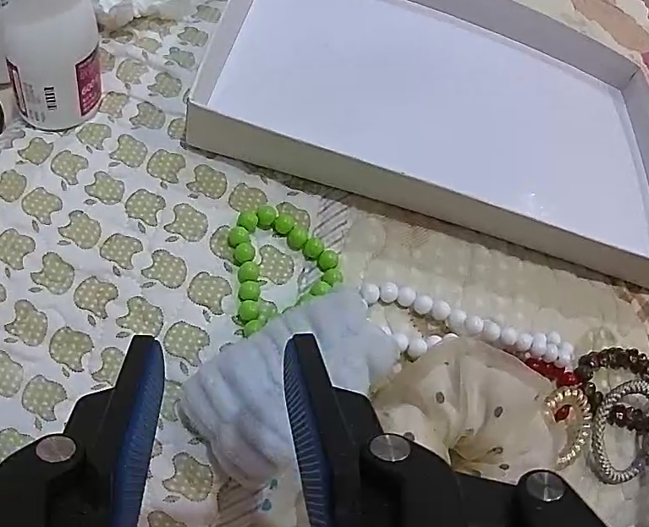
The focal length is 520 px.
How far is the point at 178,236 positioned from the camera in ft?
0.78

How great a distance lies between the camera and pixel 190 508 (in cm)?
18.8

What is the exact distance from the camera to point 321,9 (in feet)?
1.11

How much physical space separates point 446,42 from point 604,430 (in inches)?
11.08

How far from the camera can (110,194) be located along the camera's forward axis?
0.24 meters

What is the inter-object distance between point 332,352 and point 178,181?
0.394 feet

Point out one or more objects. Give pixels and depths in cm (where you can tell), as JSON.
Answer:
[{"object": "pale blue scrunchie", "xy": [268, 402], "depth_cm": 17.9}, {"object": "green bead bracelet", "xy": [281, 271]}]

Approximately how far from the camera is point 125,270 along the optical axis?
223 millimetres

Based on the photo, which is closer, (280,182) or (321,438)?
(321,438)

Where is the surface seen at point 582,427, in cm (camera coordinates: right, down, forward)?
(13.7, 8.6, 23.9)

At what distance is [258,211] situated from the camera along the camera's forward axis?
0.25 m

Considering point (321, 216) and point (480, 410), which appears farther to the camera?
point (321, 216)

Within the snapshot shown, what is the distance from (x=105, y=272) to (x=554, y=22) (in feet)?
1.25

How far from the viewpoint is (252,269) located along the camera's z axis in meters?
0.24

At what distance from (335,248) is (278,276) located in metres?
0.03

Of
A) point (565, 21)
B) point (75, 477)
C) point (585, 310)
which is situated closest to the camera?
point (75, 477)

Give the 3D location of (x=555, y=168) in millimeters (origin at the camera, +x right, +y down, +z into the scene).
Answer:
(158, -59, 324)

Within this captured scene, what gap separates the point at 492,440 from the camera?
7.93 inches
